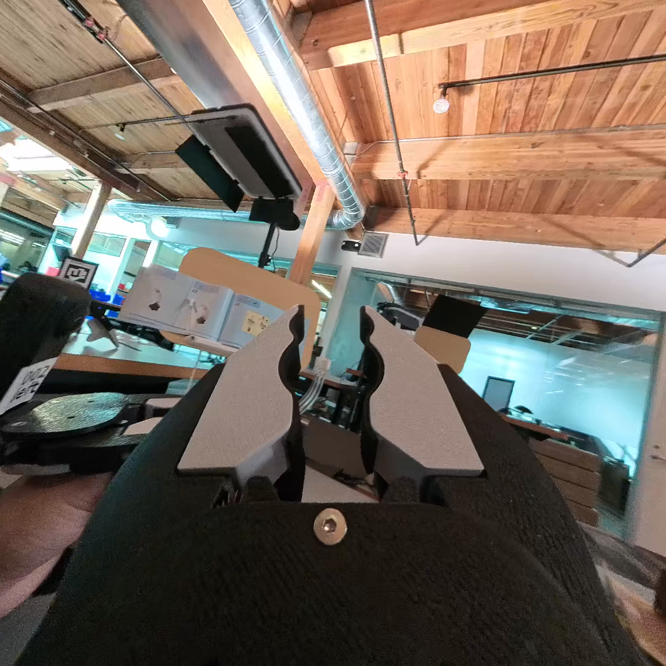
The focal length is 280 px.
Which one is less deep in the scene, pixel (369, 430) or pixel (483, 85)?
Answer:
pixel (369, 430)
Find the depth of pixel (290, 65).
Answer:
1.86 meters
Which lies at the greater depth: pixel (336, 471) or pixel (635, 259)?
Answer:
pixel (635, 259)
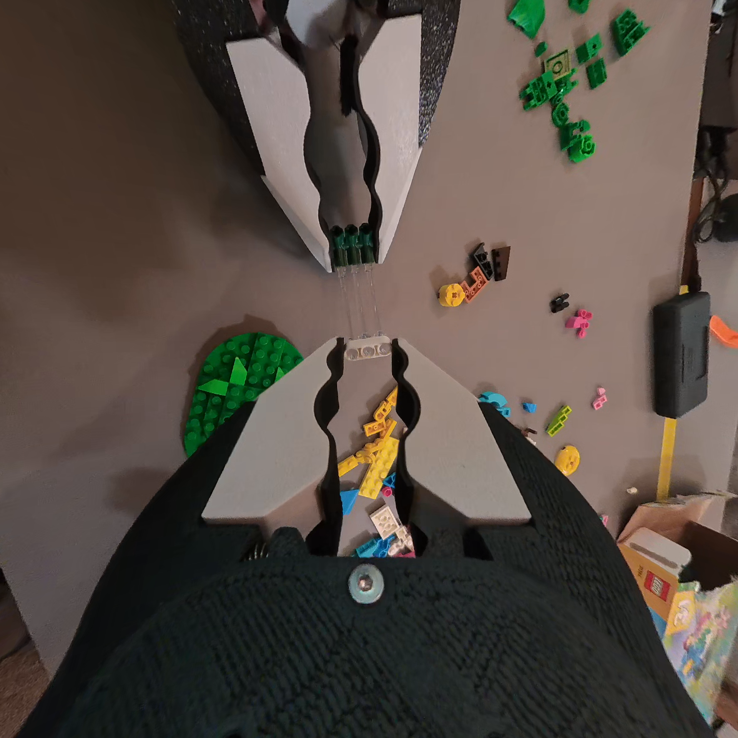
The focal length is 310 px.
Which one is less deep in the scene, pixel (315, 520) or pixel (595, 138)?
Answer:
pixel (315, 520)
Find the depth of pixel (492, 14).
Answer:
0.21 meters
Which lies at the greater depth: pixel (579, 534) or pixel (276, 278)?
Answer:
pixel (276, 278)
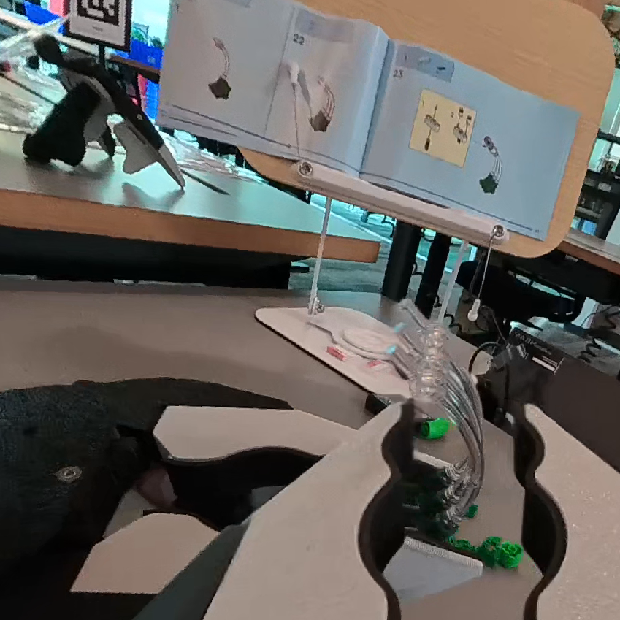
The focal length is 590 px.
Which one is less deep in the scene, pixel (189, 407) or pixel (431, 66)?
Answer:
pixel (189, 407)
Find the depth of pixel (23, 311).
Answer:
0.59 meters
